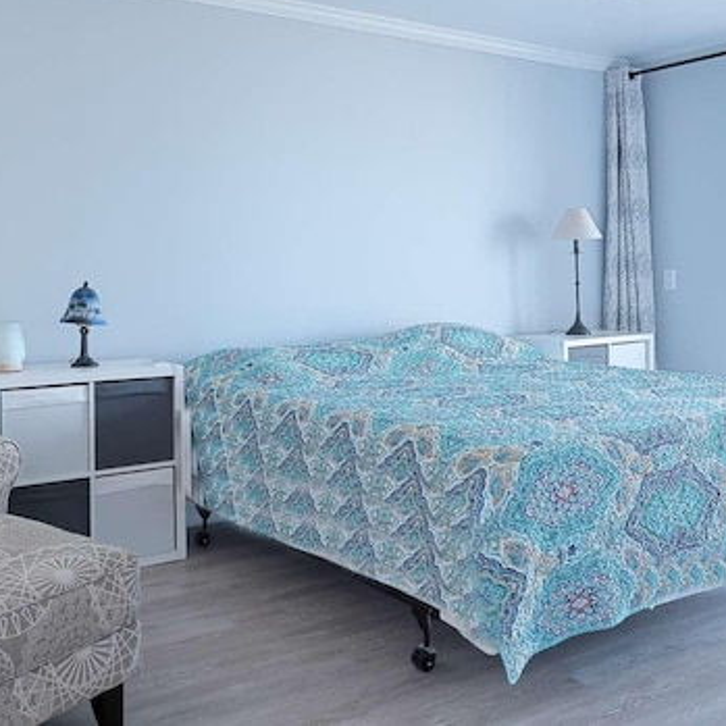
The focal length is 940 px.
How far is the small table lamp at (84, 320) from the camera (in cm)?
345.3
